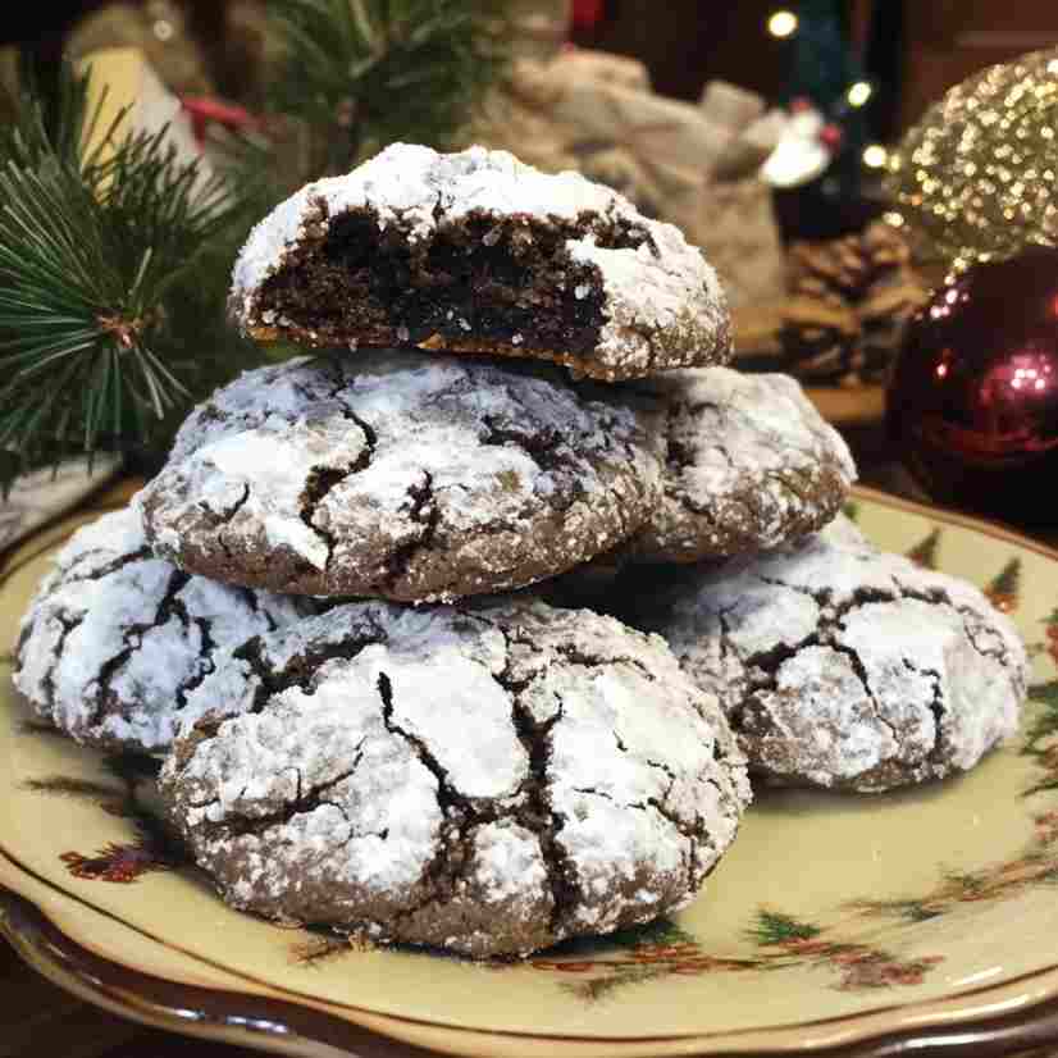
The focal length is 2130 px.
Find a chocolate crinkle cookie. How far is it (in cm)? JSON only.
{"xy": [457, 778], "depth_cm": 25.6}
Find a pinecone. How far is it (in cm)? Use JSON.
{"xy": [849, 305], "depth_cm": 51.3}
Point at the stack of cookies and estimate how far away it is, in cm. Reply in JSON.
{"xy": [461, 560], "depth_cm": 26.2}
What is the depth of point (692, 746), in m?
0.269
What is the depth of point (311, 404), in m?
0.282
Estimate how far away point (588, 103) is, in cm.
53.7
